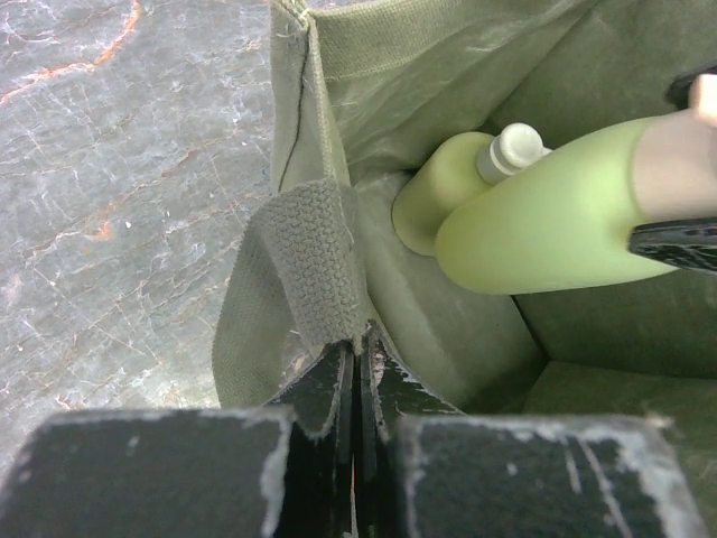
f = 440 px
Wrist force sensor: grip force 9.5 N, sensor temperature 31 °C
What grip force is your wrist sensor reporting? The grip force is 9.5 N.
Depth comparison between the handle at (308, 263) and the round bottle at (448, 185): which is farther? the round bottle
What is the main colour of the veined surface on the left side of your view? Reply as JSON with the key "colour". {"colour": "grey"}
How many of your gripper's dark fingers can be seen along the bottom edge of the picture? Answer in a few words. Two dark fingers
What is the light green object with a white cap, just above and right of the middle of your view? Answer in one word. Bottle
